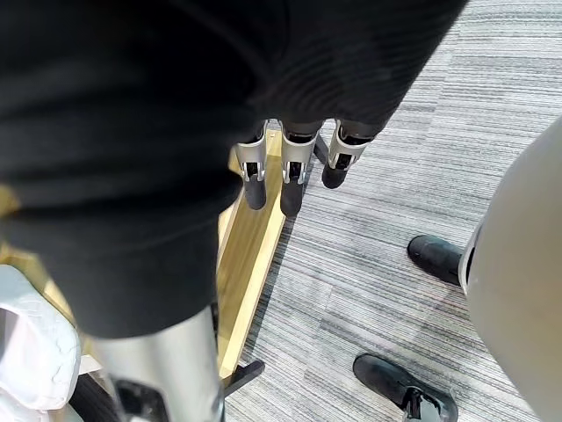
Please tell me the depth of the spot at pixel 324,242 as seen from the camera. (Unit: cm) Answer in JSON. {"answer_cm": 61.6}
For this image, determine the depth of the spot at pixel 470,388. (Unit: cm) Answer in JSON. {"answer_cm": 46.0}
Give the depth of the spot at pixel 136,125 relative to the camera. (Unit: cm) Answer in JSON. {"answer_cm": 4.3}
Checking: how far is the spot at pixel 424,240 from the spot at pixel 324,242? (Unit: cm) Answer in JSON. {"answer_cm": 20.2}
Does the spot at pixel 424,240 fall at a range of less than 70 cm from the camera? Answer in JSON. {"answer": true}
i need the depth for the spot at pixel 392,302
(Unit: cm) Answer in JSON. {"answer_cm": 53.6}
